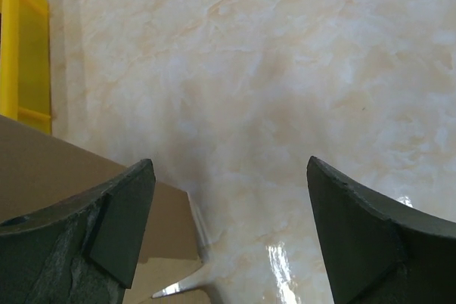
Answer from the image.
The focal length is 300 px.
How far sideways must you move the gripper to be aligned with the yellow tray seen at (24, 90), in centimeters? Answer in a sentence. Compared with the fingertips, the yellow tray seen at (24, 90) sits off to the side by 22.6 centimeters to the left.
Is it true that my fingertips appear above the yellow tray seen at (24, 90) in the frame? No.
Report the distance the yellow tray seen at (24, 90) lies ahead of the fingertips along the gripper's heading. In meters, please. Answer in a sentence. The along-axis distance from the fingertips to the yellow tray seen at (24, 90) works out to 0.151 meters.
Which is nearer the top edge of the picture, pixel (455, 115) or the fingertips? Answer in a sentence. Pixel (455, 115) is closer to the top edge than the fingertips.
